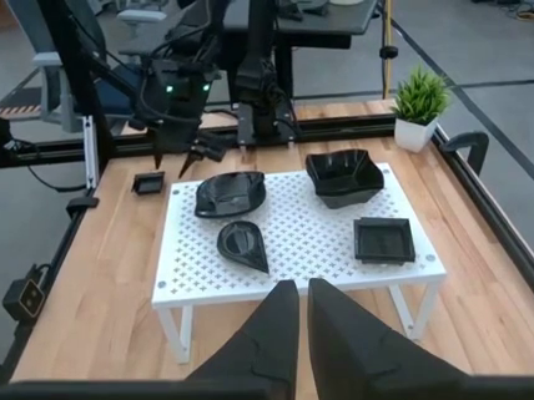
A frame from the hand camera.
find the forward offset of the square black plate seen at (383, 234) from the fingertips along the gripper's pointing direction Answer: Close to 33.1 centimeters.
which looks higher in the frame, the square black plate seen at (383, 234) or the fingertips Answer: The square black plate seen at (383, 234) is higher in the frame.
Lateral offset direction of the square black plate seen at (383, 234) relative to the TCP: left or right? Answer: For the square black plate seen at (383, 234), it's right.
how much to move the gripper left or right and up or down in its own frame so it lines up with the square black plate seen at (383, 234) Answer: To line the gripper up with the square black plate seen at (383, 234) in its own frame, it should move 12.1 centimeters to the right and 11.4 centimeters down.
